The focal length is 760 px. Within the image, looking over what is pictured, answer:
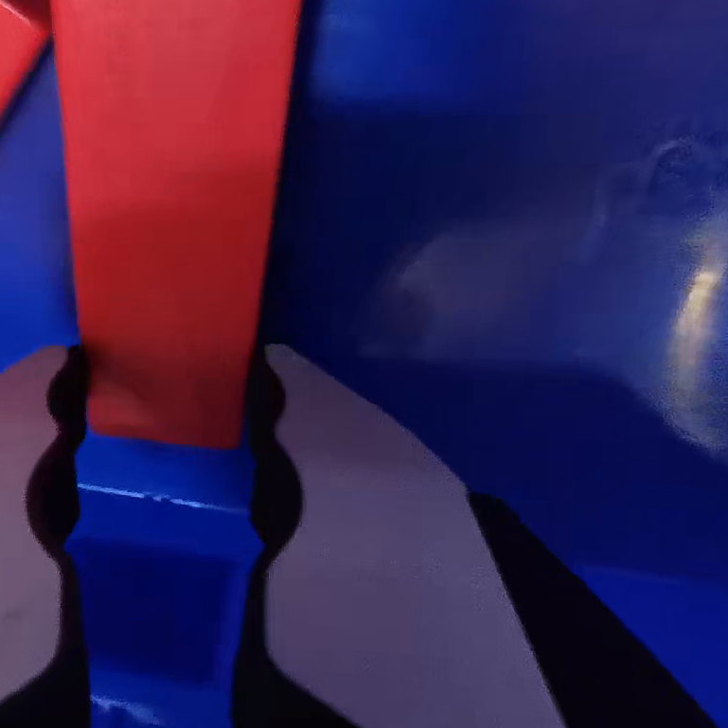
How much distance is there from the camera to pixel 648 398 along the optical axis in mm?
151

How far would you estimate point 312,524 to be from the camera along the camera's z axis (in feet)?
0.288

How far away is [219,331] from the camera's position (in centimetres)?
12.2

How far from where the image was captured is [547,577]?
0.088 meters

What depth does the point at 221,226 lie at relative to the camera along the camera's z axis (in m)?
0.110
